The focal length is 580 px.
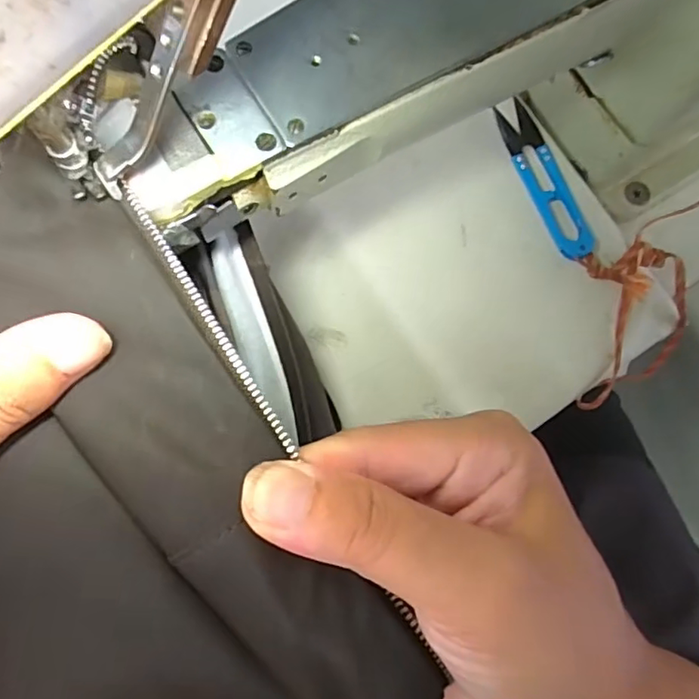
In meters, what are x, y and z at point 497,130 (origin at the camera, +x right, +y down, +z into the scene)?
(0.085, -0.126, 0.334)

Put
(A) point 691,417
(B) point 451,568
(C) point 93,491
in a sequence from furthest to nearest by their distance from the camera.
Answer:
(A) point 691,417 → (C) point 93,491 → (B) point 451,568

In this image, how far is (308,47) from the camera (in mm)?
196

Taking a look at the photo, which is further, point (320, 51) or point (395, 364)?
point (395, 364)

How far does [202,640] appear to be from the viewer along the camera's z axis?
15.9 cm

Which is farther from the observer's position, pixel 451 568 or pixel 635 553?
pixel 635 553

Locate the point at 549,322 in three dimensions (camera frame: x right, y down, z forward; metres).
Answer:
(0.110, -0.015, 0.320)

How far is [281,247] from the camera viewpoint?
0.32m

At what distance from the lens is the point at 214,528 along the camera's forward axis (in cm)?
14.8

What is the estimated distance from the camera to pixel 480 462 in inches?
6.55

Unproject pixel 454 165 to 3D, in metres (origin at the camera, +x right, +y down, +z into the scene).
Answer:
(0.059, -0.104, 0.331)

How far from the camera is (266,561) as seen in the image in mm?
147

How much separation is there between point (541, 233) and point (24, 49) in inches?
11.59

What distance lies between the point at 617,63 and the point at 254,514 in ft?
0.89

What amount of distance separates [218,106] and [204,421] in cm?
10.4

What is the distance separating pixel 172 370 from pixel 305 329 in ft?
0.53

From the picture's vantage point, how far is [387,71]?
0.20 meters

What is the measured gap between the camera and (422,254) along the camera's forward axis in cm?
32.8

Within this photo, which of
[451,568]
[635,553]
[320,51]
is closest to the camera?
[451,568]

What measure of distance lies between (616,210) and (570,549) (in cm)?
26.3

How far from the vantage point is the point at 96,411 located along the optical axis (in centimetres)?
16.0

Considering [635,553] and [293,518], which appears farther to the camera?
[635,553]

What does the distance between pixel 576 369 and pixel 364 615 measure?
21.2 cm
